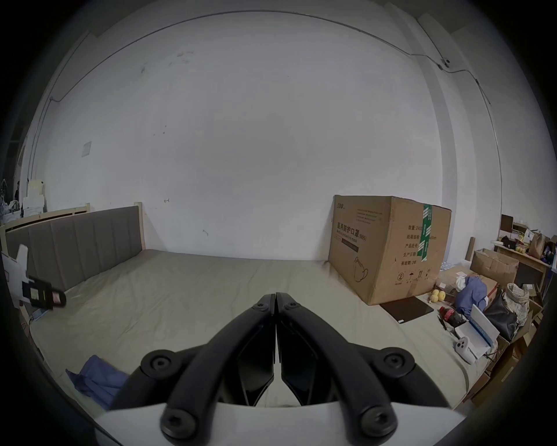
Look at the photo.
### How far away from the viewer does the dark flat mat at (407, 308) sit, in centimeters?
About 55 centimeters.

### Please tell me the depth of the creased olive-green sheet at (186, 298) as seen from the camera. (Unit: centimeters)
About 60 centimeters.

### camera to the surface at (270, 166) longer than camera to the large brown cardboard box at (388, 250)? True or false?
True.

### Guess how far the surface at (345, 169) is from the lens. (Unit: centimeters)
About 113 centimeters.

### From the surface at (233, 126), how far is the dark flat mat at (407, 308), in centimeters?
About 151 centimeters.

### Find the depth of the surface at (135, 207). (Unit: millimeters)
About 949 millimeters.

